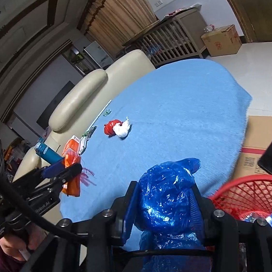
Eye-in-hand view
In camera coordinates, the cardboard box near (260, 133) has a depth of 13.6 inches.
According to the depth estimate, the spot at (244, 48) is 59.4 inches from the camera.
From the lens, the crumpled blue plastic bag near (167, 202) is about 4.1 inches away.
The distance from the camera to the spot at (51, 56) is 149.3 inches.
